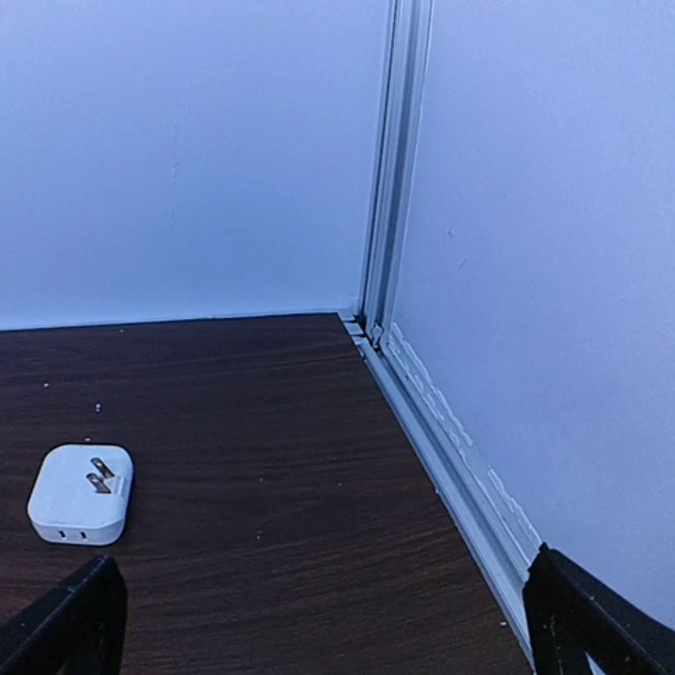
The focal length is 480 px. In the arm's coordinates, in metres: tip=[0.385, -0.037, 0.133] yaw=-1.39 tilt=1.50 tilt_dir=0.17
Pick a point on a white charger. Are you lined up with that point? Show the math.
White charger: pixel (80, 495)
Where the gripper would land if it went straight down: below the image
Gap right in the image ≈ -0.130 m
Gap up in the image ≈ 0.107 m
Image right, in the arm's axes = (cos(yaw), sin(yaw)) = (cos(-1.39), sin(-1.39)) = (0.180, -0.984)
Image up, in the arm's axes = (-sin(yaw), cos(yaw)) = (0.984, 0.180)
Move = gap right * image right + gap up * image up = -0.130 * (0.180, -0.984) + 0.107 * (0.984, 0.180) = (0.082, 0.147) m
Goal = tip + move = (0.385, -0.037) + (0.082, 0.147) = (0.467, 0.110) m
Length of the move = sqrt(0.082^2 + 0.147^2) = 0.168 m
Lined up (within 0.02 m)? 0.168 >= 0.02, so no
